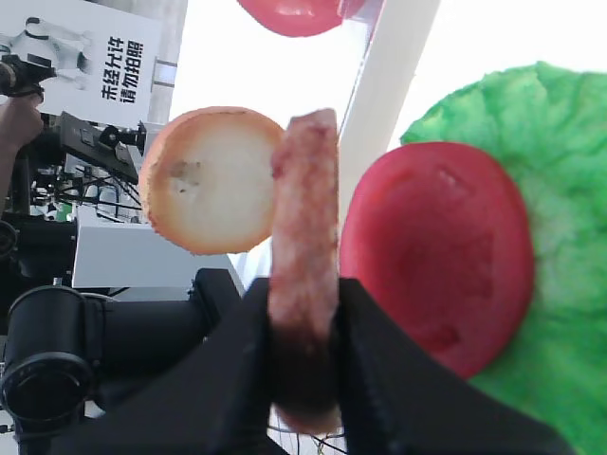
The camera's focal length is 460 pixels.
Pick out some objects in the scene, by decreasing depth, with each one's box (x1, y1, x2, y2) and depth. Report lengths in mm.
- white sign: [0, 0, 161, 127]; 2734 mm
- bread bun: [139, 107, 284, 255]; 267 mm
- red tomato slice: [340, 142, 534, 377]; 155 mm
- green lettuce leaf: [401, 63, 607, 455]; 136 mm

